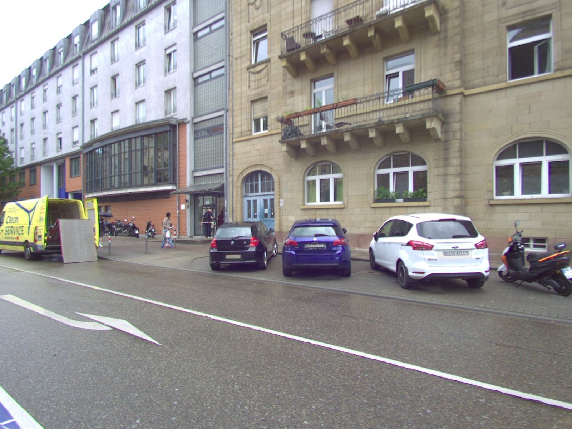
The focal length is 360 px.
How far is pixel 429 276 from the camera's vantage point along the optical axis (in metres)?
7.38

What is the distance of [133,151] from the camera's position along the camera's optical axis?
25.9 m

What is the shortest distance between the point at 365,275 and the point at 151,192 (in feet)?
59.1

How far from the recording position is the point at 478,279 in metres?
7.41

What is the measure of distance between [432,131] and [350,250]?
596cm

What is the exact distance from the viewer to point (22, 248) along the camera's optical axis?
13.9m

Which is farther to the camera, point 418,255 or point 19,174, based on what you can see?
point 19,174

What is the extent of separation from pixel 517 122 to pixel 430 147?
257 cm

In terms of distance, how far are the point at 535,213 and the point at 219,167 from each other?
48.5 ft

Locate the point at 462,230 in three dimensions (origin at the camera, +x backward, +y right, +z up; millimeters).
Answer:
(-7408, 3522, -301)

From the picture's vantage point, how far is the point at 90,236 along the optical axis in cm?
1371

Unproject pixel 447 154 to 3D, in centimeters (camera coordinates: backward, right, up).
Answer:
(-1268, 552, 199)

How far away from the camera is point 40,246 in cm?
1273

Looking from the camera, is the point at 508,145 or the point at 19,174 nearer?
the point at 508,145

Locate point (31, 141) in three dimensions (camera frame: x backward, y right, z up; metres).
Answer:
(-37.93, -28.38, 7.94)

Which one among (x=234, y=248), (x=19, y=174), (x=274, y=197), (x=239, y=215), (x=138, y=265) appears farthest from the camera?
(x=19, y=174)

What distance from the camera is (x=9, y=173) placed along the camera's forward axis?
1388 inches

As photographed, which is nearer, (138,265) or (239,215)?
(138,265)

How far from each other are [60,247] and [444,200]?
547 inches

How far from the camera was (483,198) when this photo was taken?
1242cm

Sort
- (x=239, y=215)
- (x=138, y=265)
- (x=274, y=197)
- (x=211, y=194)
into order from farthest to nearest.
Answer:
(x=211, y=194) > (x=239, y=215) > (x=274, y=197) > (x=138, y=265)

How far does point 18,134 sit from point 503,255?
5004 centimetres

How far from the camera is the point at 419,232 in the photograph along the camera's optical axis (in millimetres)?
7609
